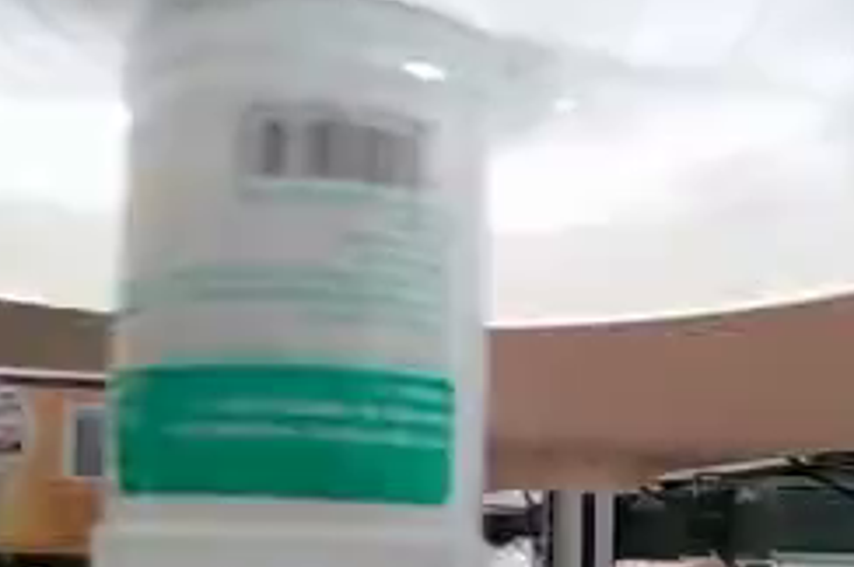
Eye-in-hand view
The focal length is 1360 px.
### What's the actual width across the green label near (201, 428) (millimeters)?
13

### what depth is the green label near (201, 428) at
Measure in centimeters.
13.9

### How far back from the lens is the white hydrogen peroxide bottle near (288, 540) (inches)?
5.5

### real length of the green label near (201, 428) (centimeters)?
3.6

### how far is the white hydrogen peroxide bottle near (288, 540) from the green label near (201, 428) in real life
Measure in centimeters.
1.5

